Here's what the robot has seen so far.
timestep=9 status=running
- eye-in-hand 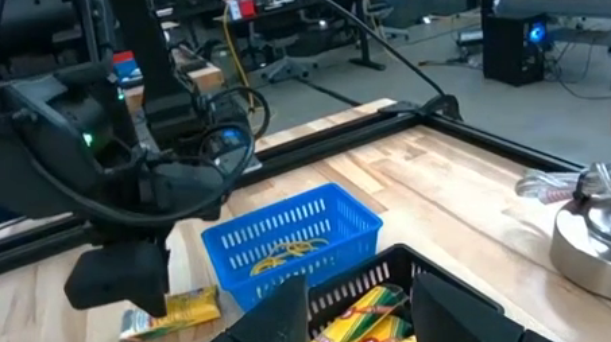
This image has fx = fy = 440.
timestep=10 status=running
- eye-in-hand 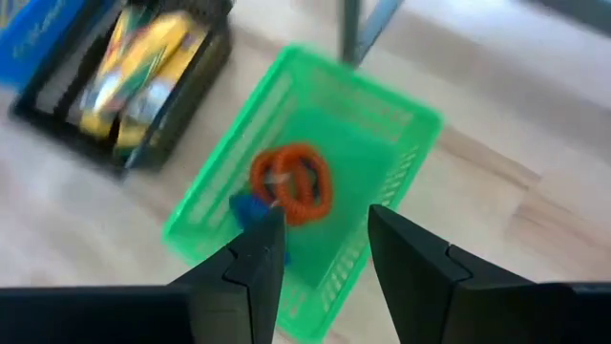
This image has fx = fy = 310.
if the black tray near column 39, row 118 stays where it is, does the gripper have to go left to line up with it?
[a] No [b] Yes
b
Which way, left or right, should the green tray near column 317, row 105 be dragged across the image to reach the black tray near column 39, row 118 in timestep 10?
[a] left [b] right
a
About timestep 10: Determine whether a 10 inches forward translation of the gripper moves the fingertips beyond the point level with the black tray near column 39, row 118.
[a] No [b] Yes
b
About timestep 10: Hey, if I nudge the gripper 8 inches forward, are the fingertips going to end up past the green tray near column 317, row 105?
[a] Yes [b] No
a
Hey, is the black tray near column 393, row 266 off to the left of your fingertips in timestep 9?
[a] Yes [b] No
b
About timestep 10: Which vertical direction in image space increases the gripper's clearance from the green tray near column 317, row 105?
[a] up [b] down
b
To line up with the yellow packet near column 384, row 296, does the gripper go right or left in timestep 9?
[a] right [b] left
a
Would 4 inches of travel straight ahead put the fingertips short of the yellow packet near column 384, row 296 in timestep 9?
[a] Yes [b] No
a
